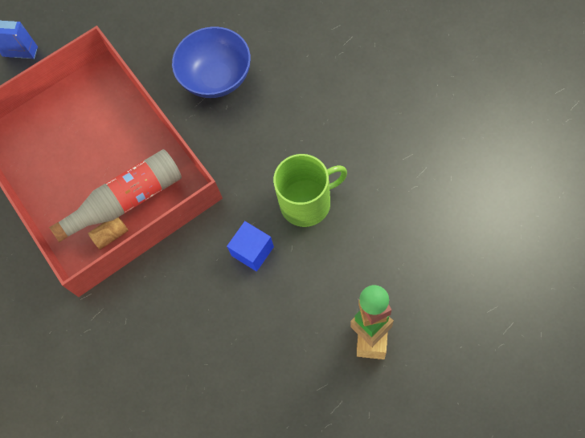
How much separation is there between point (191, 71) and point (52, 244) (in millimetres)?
409

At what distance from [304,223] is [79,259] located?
1.310 feet

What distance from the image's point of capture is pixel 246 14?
1.42 meters

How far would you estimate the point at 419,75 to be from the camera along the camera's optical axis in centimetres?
134.5

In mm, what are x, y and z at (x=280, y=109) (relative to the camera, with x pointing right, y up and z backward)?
(-23, 203, -1343)

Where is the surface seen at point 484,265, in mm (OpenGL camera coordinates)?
(321, -77, -1207)

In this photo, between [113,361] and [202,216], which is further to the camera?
[202,216]

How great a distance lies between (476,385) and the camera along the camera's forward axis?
44.85 inches

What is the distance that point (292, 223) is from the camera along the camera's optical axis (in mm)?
1256

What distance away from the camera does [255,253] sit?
3.906ft

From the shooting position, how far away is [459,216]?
124.1 centimetres

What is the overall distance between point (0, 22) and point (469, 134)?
2.930 ft

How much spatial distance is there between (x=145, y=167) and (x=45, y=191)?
220 millimetres

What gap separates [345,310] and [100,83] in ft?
2.11

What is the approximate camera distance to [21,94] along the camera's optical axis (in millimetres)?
1363

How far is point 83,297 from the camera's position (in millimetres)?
1243

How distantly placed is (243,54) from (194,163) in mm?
231

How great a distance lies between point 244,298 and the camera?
48.03 inches

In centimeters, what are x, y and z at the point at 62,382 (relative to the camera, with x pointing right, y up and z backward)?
(-37.9, -26.9, -119.4)
